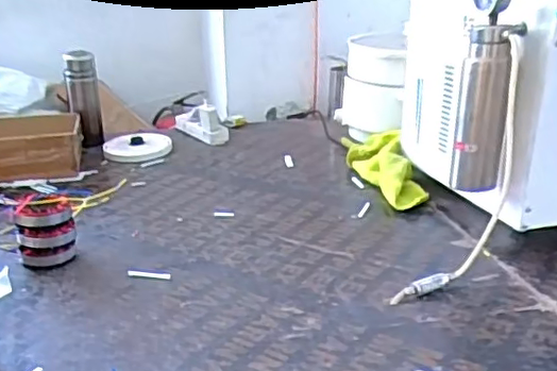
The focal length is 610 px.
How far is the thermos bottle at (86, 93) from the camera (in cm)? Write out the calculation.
Opposite edges: (76, 50), (92, 147)
Physical span: about 23.3 cm
Span in pixels = sqrt((92 - 76)^2 + (147 - 50)^2) = 98 px
Distance = focal length * physical span / span in pixels = 610 * 23.3 / 98 = 145.0 cm
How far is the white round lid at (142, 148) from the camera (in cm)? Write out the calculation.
Opposite edges: (102, 151), (173, 145)
Physical span: about 16.6 cm
Span in pixels = sqrt((173 - 102)^2 + (151 - 145)^2) = 71 px
Distance = focal length * physical span / span in pixels = 610 * 16.6 / 71 = 142.6 cm
